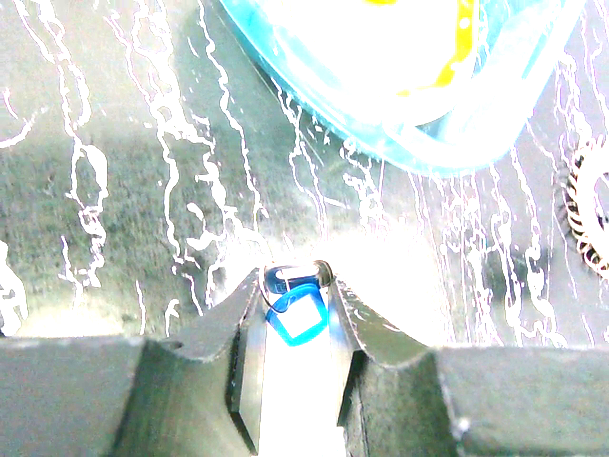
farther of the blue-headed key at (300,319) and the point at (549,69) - the point at (549,69)
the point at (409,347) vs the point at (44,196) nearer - the point at (409,347)
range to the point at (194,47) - 26 centimetres
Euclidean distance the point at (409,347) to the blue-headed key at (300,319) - 6 centimetres
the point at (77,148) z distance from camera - 22 centimetres
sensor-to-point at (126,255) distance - 23 centimetres
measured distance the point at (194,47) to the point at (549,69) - 26 centimetres
